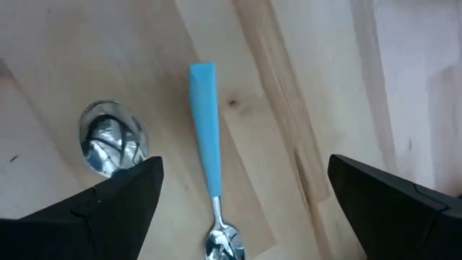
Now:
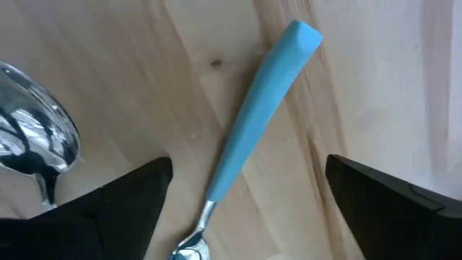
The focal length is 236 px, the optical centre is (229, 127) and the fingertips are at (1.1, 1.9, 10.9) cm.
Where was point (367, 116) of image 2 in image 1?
[334, 138]
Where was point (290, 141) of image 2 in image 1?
[281, 154]
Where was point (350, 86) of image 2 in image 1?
[320, 116]
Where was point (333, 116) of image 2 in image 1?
[311, 138]
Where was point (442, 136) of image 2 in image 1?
[389, 151]
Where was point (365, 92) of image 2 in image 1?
[331, 120]
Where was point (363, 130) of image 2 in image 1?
[333, 148]
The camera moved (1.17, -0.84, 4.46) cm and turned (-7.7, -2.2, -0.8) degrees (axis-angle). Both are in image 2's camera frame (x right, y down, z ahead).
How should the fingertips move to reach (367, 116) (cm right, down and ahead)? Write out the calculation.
Same point in image 1: (334, 138)
Lens distortion: small
Without the rotation = (334, 138) rotated by (7.7, 2.2, 0.8) degrees = (345, 108)
Shift in x = 345 - 367 = -22 px
Pixels from centre = 345 - 229 = 116 px
Depth = (focal length × move right - pixels from centre × move ahead) / shift = (236 × 1.17 - 116 × 4.46) / (-22) = (276.12 - 517.36) / (-22) = -241.24 / (-22) = 11.0 cm
Right of the camera = (x - centre x) × depth / focal length = (367 - 229) × 11.0 / 236 = 6.4 cm
Down from the camera = (y - centre y) × depth / focal length = (116 - 127) × 11.0 / 236 = -0.5 cm
From the fingertips = (right, down, depth) - fingertips = (6.4, -0.5, 11.0) - (1.1, 1.9, 10.9) = (5.3, -2.4, 0.1) cm
Between the fingers? no
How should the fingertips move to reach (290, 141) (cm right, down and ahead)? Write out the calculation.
Same point in image 1: (281, 154)
Lens distortion: small
Without the rotation = (281, 154) rotated by (7.7, 2.2, 0.8) degrees = (290, 123)
Shift in y = 123 - 141 = -18 px
Pixels from centre = 123 - 127 = -4 px
Depth = (focal length × move down - pixels from centre × move ahead) / shift = (236 × (-0.84) - (-4) × 4.46) / (-18) = (-198.24 - (-17.84)) / (-18) = -180.4 / (-18) = 10.0 cm
Right of the camera = (x - centre x) × depth / focal length = (290 - 229) × 10.0 / 236 = 2.6 cm
Down from the camera = (y - centre y) × depth / focal length = (141 - 127) × 10.0 / 236 = 0.6 cm
From the fingertips = (right, down, depth) - fingertips = (2.6, 0.6, 10.0) - (1.1, 1.9, 10.9) = (1.5, -1.3, -0.9) cm
Between the fingers? maybe
